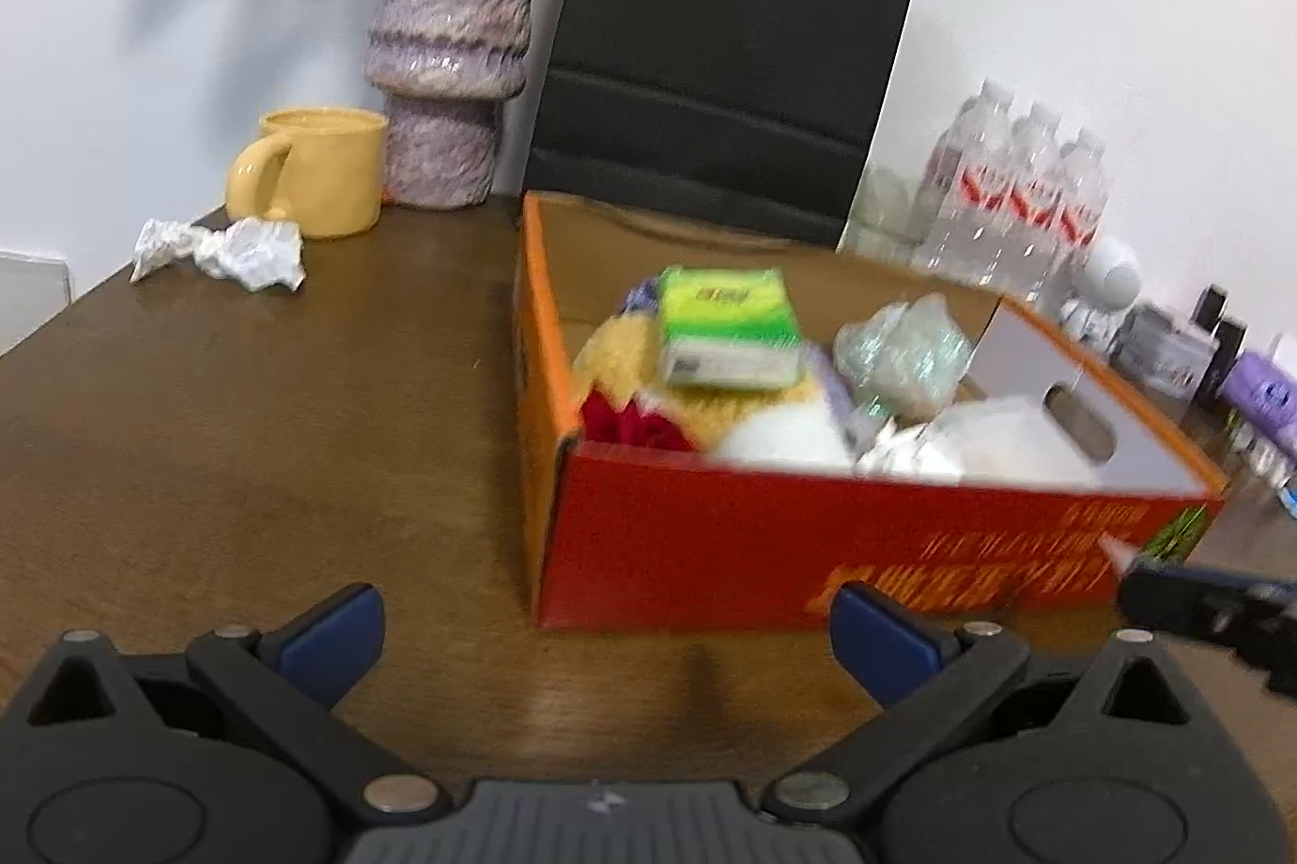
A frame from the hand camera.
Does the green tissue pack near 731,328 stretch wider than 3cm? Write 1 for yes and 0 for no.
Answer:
1
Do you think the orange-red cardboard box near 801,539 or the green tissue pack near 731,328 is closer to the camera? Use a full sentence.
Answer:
Between the orange-red cardboard box near 801,539 and the green tissue pack near 731,328, the lens is nearest to the orange-red cardboard box.
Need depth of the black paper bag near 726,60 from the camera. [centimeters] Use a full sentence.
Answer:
From the lens, the black paper bag near 726,60 is about 47.3cm away.
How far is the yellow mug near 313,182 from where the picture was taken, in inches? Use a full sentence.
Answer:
The z-distance from the camera to the yellow mug near 313,182 is 16.5in.
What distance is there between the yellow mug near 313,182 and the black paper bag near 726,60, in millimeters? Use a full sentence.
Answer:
The actual distance between the yellow mug near 313,182 and the black paper bag near 726,60 is close to 310mm.
